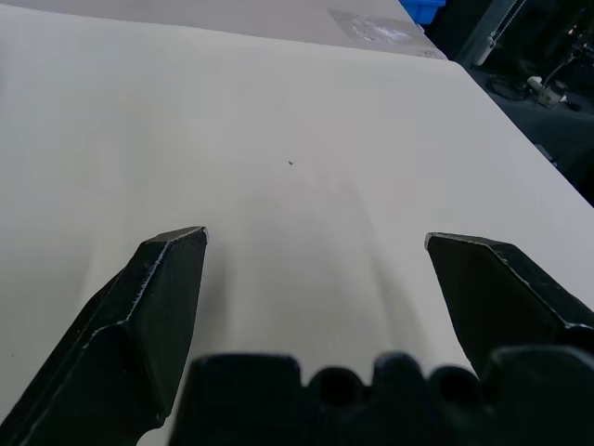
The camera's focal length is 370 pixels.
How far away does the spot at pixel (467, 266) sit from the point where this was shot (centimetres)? 8.3 centimetres
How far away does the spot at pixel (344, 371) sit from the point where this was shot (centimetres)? 5.8 centimetres
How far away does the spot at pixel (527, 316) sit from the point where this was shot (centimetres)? 6.4 centimetres
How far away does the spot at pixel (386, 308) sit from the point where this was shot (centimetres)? 14.2 centimetres
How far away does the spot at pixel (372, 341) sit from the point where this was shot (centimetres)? 13.0 centimetres
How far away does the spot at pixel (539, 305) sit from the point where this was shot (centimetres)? 6.2 centimetres
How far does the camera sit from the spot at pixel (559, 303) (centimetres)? 6.2 centimetres
